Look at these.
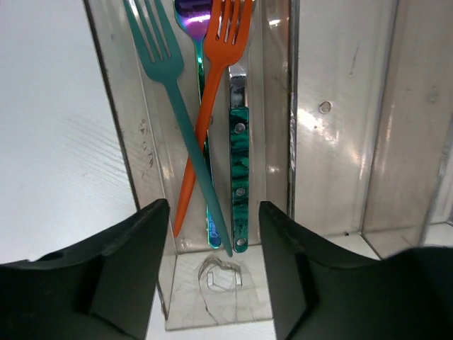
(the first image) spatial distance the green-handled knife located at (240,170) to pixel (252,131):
2.7 cm
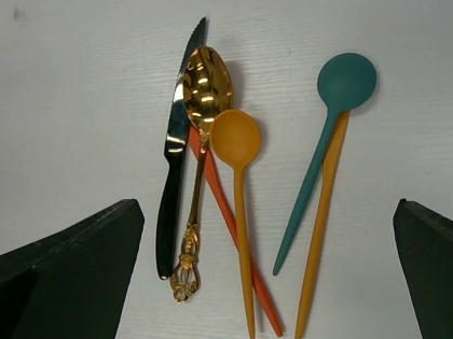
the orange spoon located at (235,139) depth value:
32.5 cm
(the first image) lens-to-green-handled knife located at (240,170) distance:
18.5 cm
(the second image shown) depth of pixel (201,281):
34.9 cm
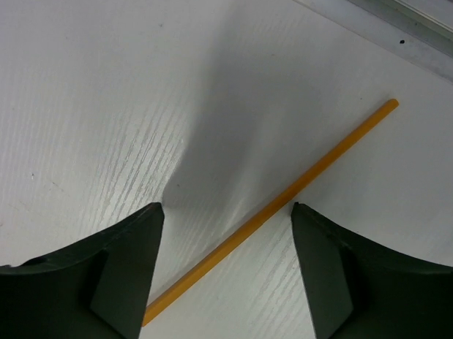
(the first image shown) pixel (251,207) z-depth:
21.2 cm
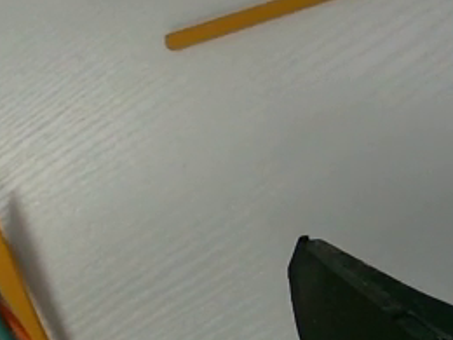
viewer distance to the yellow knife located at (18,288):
29.5 cm
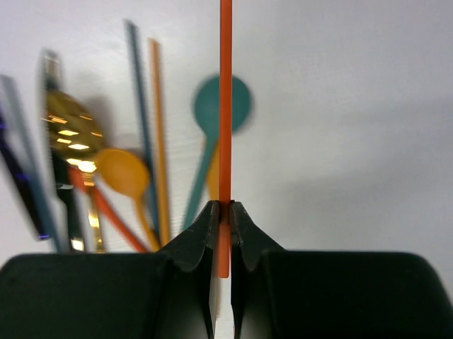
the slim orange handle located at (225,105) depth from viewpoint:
13.1 cm
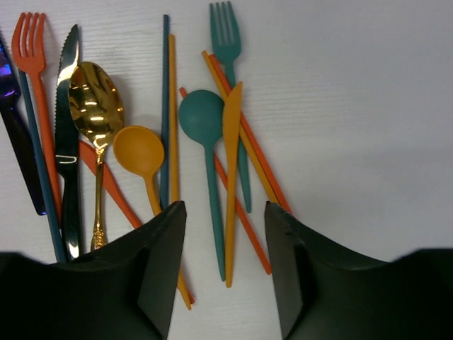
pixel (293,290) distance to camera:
8.3 cm
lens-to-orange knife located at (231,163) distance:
23.2 cm
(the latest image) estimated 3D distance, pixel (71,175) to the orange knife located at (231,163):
13.5 cm
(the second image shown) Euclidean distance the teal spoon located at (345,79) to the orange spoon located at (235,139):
9.3 cm
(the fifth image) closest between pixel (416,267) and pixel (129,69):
pixel (416,267)
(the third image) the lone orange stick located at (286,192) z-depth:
14.7 cm
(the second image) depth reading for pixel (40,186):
41.1 cm
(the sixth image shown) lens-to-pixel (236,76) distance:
23.0 cm
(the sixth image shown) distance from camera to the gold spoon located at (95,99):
20.2 cm
